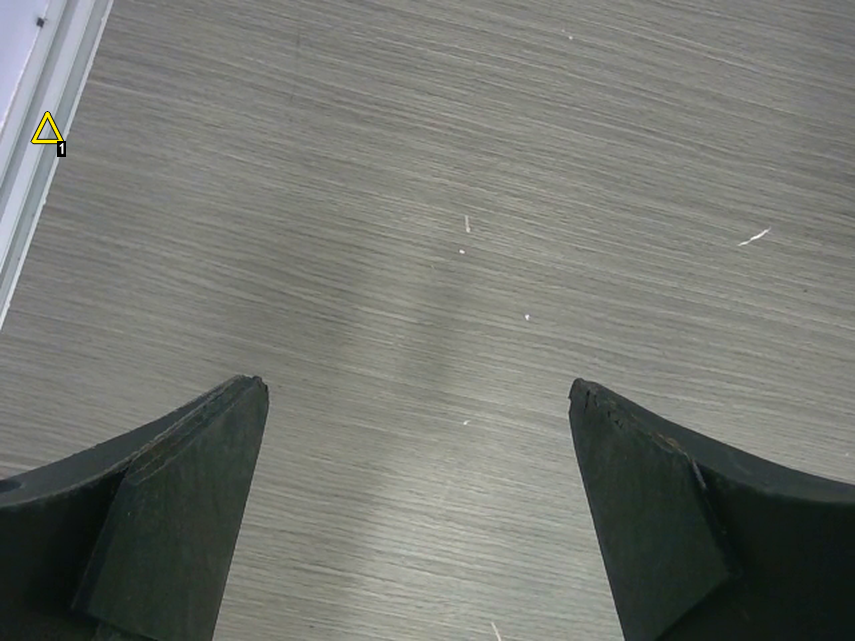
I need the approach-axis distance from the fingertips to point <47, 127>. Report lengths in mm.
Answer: 210
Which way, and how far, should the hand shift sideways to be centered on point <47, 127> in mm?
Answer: left 224
